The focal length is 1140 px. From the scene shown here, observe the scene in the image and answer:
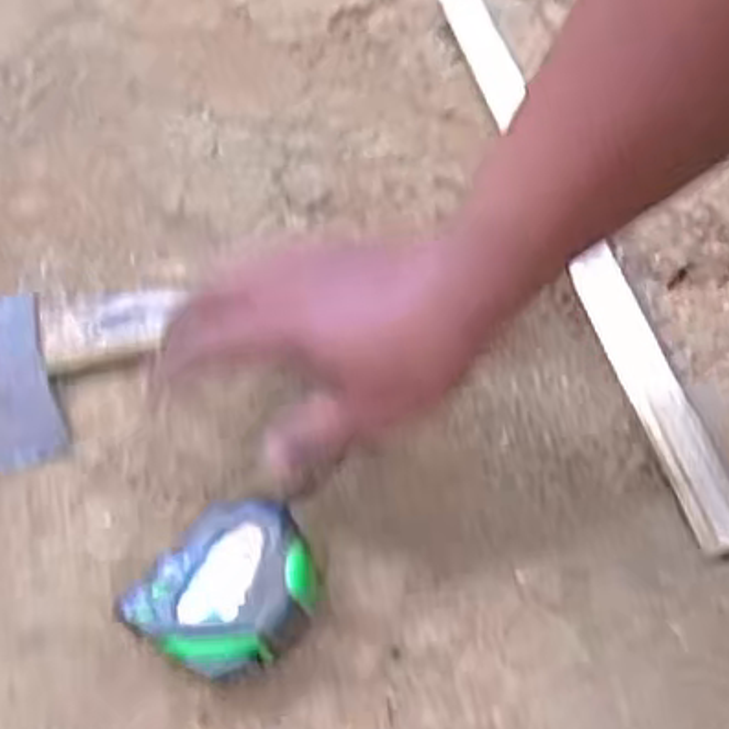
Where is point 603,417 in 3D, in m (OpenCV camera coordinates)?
(0.126, 0.028, 0.609)

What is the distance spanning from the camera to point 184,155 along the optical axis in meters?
0.677

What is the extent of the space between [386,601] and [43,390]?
0.206m

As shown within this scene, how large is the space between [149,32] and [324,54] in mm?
118

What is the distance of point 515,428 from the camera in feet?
1.965

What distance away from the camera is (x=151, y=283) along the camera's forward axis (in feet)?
2.046

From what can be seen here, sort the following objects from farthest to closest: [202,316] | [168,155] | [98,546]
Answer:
[168,155], [98,546], [202,316]

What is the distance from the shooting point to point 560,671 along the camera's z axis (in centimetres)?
51.6

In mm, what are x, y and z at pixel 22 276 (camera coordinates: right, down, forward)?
(-197, -51, 653)

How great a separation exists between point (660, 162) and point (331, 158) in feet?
0.995

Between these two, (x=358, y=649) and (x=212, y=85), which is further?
(x=212, y=85)

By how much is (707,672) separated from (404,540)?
147 millimetres

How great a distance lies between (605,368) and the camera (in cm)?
61.5

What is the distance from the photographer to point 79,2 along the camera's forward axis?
0.750m

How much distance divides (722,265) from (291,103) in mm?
274

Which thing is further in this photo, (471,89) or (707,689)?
(471,89)

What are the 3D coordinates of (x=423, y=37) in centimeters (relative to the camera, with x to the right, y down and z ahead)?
(3.8, -21.3, 73.0)

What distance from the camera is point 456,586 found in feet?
1.769

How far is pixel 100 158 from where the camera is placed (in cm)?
68.4

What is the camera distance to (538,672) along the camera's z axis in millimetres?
517

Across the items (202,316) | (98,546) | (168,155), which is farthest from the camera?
(168,155)

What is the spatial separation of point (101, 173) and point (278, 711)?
1.093 feet

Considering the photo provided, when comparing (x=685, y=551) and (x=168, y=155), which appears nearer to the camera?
(x=685, y=551)
